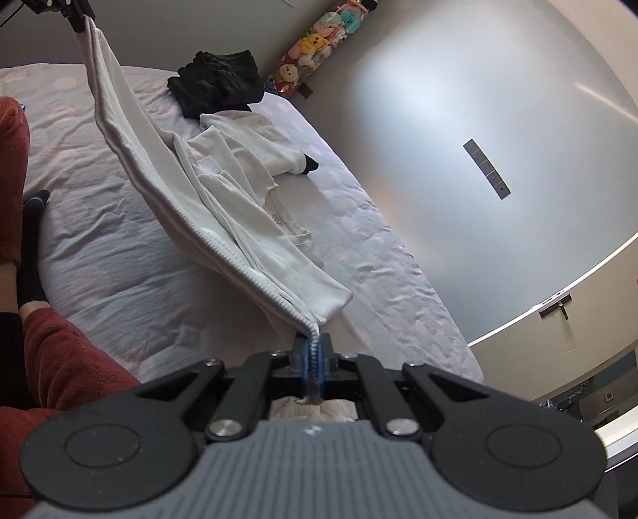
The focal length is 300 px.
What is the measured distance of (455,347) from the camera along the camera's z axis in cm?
118.3

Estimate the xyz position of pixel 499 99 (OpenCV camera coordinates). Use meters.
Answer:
(1.210, -1.080, 1.550)

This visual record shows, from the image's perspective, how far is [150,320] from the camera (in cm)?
42.2

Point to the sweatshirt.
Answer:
[223, 190]

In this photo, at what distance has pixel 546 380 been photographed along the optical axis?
167.9 centimetres

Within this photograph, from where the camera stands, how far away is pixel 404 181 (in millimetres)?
2045

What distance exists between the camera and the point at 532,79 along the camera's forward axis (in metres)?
1.373

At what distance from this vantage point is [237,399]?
0.066 meters

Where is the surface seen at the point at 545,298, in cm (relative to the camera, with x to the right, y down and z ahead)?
(155.0, 25.3, 163.3)

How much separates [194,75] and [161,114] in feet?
0.623

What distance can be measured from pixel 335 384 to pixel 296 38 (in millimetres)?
2523

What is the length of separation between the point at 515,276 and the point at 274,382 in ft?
7.092

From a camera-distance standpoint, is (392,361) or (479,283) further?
(479,283)

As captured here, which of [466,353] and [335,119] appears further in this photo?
[335,119]

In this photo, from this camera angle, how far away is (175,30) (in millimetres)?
1264

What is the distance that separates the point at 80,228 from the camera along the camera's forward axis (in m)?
0.398

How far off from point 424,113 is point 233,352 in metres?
1.997

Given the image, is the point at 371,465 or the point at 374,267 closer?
the point at 371,465
